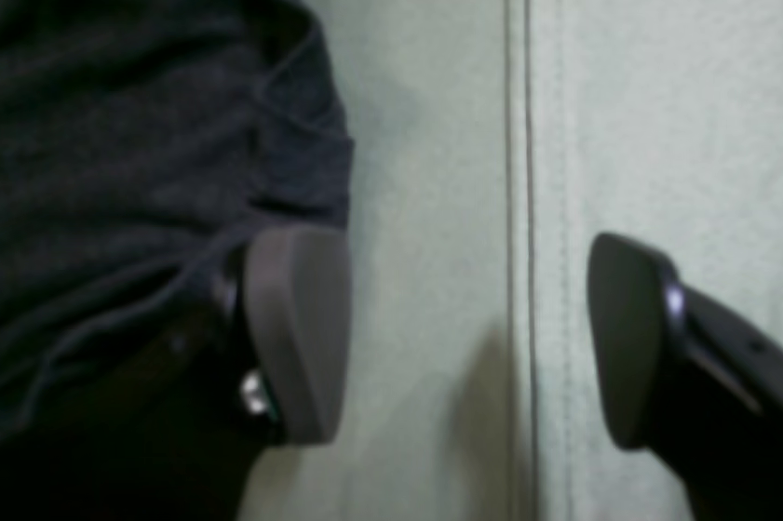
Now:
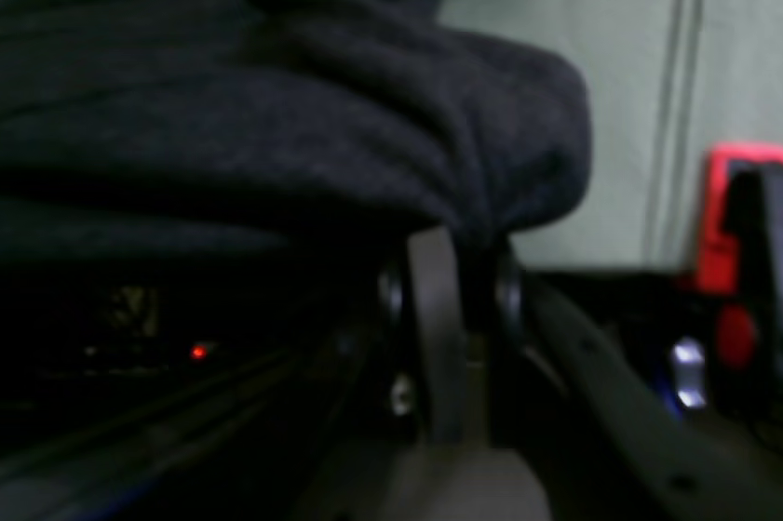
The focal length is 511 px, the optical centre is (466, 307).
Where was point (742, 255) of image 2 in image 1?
out of view
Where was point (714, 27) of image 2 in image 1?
[568, 416]
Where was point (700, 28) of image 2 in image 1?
[551, 418]
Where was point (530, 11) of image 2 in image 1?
[354, 410]
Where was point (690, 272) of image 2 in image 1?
out of view
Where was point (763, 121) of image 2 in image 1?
out of view
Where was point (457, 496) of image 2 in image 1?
out of view
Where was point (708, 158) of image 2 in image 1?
out of view
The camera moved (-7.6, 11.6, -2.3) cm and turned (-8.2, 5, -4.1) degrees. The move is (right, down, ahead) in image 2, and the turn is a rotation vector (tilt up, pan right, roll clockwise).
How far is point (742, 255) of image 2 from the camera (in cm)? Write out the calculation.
In image 1: out of view, so can't triangulate
Estimated depth ≈ 17.9 cm
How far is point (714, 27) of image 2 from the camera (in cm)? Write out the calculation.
In image 1: (568, 416)
Lens distortion: small
With the camera's turn undone = (568, 416) rotated by (8.2, -5, 4.1) degrees = (515, 346)
Parallax in y = 346 - 27 = 319 px
Pixels from centre = 346 - 307 = 39 px
Depth = (focal length * move down - pixels from centre * move ahead) / parallax = (511 * 11.6 - 39 * (-2.3)) / 319 = (5927.6 - (-89.7)) / 319 = 6017.3 / 319 = 18.9 cm
